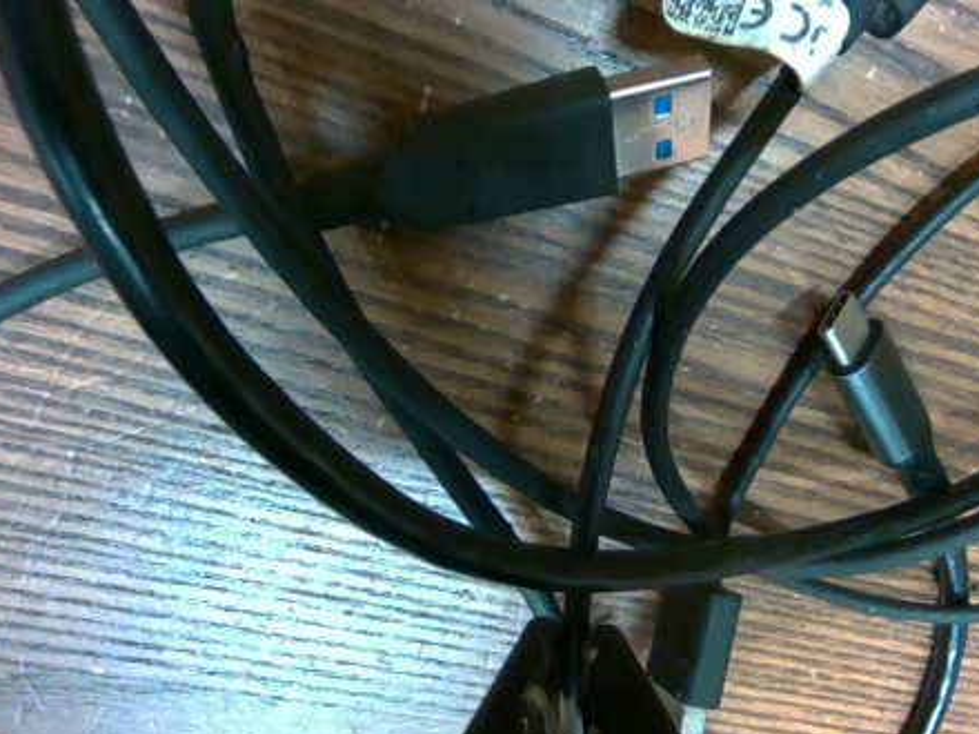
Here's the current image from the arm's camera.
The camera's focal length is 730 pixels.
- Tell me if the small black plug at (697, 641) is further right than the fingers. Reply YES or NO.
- YES
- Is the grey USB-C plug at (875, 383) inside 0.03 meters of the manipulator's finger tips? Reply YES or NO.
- NO
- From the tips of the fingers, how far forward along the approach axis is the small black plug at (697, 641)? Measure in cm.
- 1.4 centimeters forward.
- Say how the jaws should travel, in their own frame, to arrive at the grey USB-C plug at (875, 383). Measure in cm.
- Go 4.3 centimeters right, 2.9 centimeters up and 2.3 centimeters forward.
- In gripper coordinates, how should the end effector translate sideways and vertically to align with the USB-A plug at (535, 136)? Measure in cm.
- To center the USB-A plug at (535, 136) on the tool axis, the gripper moves 0.5 centimeters left and 6.3 centimeters up.
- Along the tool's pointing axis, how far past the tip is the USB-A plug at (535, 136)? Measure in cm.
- Still 1.9 centimeters.
